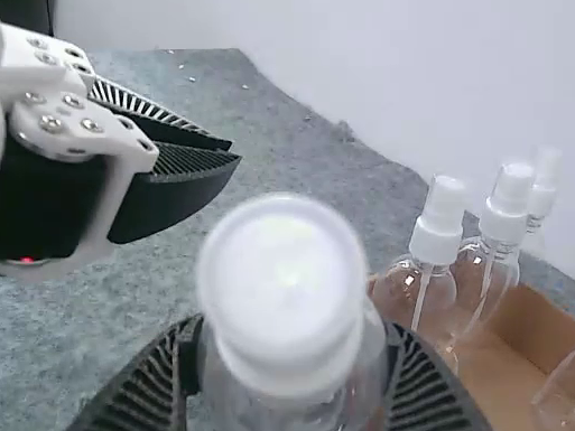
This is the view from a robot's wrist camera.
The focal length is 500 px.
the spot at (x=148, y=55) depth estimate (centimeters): 69.5
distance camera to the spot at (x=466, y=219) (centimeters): 51.4
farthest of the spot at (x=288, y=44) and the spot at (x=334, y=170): spot at (x=288, y=44)
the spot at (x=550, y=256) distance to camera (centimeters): 47.7
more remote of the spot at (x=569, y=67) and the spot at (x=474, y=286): spot at (x=569, y=67)
